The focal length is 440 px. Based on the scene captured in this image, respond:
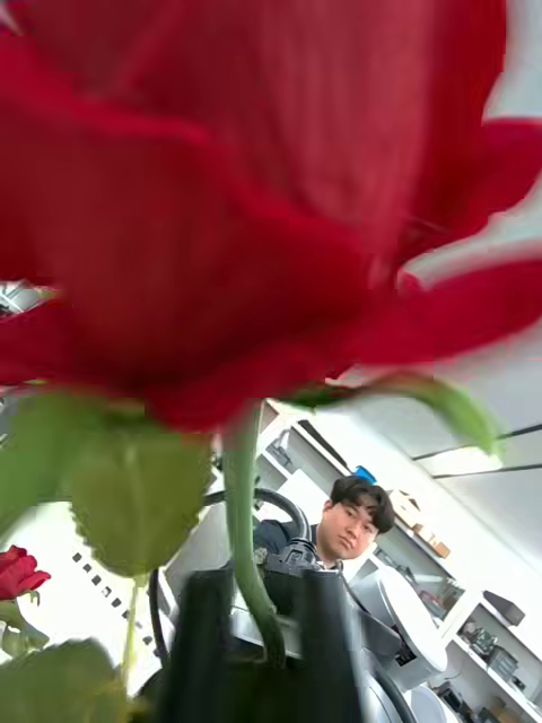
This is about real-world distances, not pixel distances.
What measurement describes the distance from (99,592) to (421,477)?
5091mm

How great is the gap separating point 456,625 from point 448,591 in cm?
33.1

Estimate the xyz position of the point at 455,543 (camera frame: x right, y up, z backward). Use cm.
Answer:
(209.5, -204.5, -492.5)

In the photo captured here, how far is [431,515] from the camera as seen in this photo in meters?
5.035

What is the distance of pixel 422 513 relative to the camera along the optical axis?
16.528 ft

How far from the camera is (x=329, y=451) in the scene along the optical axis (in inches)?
209.29

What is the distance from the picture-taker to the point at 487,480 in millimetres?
4633

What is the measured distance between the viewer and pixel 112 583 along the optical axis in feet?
2.385

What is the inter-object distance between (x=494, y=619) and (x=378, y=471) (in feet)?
6.409

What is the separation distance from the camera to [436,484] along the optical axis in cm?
522.9

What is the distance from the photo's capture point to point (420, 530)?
4.922 m

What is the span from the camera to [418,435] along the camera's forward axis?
5374 millimetres

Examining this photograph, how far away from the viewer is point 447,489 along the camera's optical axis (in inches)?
207.42

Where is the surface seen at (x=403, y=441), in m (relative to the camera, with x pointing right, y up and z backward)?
(1.658, -0.976, -5.429)

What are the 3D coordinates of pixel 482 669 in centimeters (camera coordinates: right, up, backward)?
(226.2, -325.5, -462.5)
